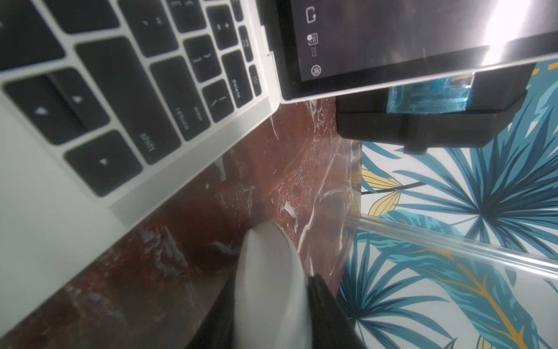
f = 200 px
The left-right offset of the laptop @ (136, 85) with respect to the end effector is 52 mm left.
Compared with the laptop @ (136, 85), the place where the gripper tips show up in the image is lower.
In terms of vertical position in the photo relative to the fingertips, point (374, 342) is further down.
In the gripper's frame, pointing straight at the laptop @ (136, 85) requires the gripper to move up.
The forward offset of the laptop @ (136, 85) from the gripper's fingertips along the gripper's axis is 15 mm.
